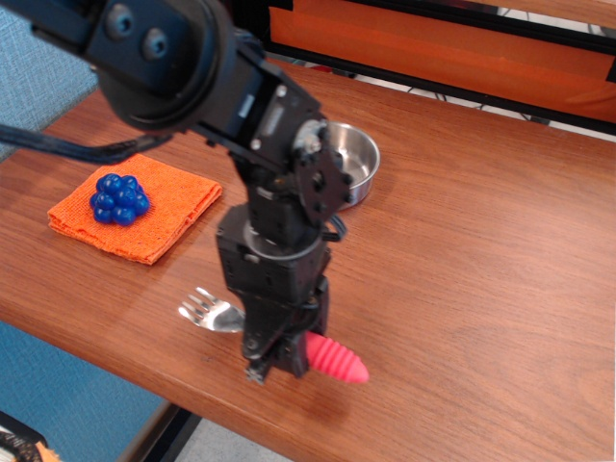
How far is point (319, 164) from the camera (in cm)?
26.1
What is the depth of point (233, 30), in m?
0.179
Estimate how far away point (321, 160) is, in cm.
26.2
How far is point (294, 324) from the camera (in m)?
0.338
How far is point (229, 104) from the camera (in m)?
0.206
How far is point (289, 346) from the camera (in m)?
0.328
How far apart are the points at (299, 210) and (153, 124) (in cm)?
11.0
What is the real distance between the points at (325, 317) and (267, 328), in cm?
7.2
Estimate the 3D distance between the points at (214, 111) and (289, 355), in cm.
17.7
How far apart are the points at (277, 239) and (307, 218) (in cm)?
1.9
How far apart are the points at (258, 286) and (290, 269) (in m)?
0.031
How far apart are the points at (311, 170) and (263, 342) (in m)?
0.102
